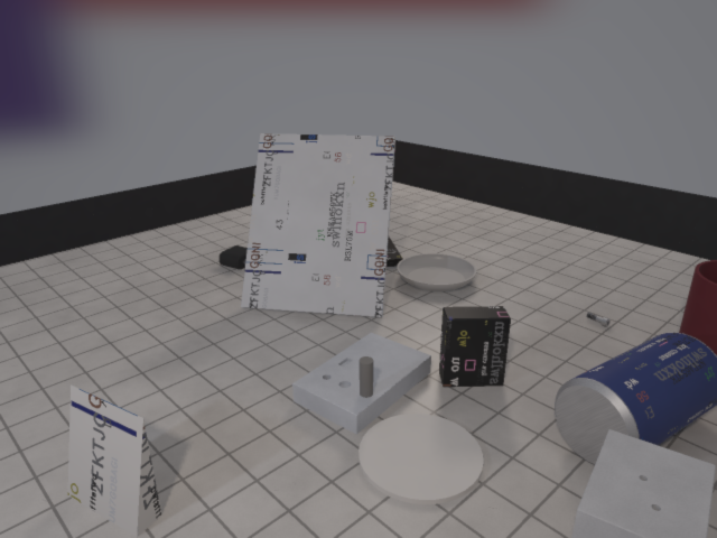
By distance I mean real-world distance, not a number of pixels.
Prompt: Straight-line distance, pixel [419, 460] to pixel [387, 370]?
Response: 96 mm.

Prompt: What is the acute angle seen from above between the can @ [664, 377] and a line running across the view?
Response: 34 deg.

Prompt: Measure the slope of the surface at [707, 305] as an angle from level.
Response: 90 deg.

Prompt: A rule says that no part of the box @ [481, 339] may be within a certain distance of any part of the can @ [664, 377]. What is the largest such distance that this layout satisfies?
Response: 65 mm.

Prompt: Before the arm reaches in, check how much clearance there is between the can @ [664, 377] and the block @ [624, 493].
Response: 32 mm.

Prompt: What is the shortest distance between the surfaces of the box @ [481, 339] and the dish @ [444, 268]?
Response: 154 mm.

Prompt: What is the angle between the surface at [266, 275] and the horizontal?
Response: 58 deg.

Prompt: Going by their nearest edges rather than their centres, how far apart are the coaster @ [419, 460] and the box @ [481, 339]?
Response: 45 mm.

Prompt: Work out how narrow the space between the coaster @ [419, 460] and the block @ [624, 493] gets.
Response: 72 mm.

